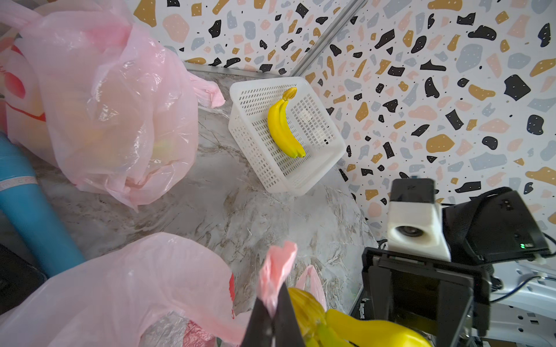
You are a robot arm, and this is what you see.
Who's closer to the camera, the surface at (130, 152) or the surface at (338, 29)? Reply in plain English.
The surface at (130, 152).
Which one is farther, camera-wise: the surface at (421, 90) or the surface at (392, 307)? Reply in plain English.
The more distant is the surface at (421, 90).
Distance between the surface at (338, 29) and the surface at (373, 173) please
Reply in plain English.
About 49.2 cm.
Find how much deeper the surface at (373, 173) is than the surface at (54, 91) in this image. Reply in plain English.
56.6 cm farther.
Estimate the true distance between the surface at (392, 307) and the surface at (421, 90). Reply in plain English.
Best guess: 65.2 cm.
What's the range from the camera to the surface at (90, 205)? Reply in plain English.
Approximately 27.8 cm.
